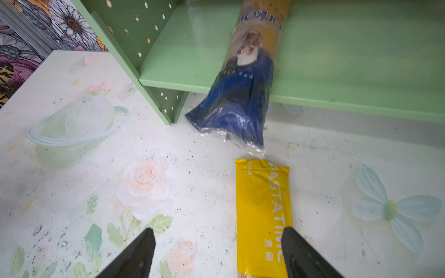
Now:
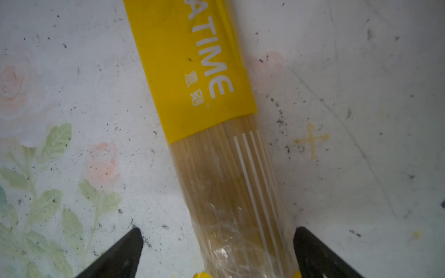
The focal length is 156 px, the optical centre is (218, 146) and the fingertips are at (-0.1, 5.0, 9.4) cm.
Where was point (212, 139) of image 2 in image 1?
out of view
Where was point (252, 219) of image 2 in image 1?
out of view
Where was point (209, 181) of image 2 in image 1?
out of view
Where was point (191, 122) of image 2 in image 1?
[262, 269]
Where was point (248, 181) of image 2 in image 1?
out of view
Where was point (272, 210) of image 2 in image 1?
out of view
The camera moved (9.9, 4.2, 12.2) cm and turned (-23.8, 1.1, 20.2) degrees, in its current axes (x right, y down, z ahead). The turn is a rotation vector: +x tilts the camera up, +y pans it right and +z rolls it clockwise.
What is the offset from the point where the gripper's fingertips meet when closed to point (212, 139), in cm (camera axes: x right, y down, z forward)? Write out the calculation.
Same point in image 1: out of view, so can't triangulate
Depth ≈ 10.2 cm
Right of the camera = (x - centre x) × depth / focal length = (212 - 218) × 10.2 / 156 = -0.4 cm
Down from the camera = (y - centre y) × depth / focal length = (139 - 146) × 10.2 / 156 = -0.5 cm
Offset = (right, down, depth) - fingertips = (-0.4, -0.5, 10.2) - (-0.1, 5.0, 9.4) = (-0.3, -5.5, 0.8) cm
Between the fingers? no
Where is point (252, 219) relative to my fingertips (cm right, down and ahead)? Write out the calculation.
Same point in image 1: out of view, so can't triangulate
Depth ≈ 9.8 cm
Right of the camera ≈ 2.2 cm
Down from the camera ≈ 4.3 cm
Offset = (right, down, depth) - fingertips = (2.2, 4.3, 9.8) - (-0.1, 5.0, 9.4) = (2.3, -0.7, 0.4) cm
Between the fingers? maybe
